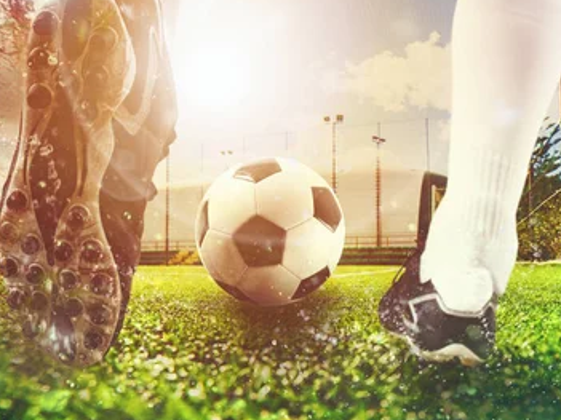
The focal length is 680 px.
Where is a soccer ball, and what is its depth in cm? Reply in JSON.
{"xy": [270, 230], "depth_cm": 88.8}
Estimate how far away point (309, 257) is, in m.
0.900
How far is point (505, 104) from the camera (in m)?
0.583
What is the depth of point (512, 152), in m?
0.590
